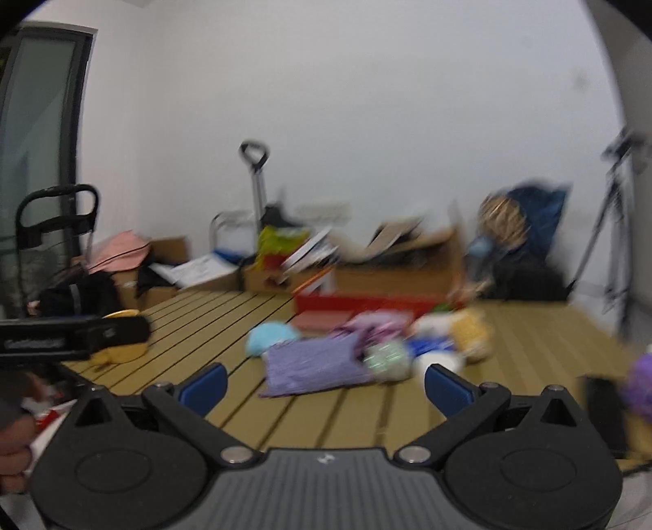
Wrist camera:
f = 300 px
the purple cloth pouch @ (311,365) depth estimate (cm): 39.8
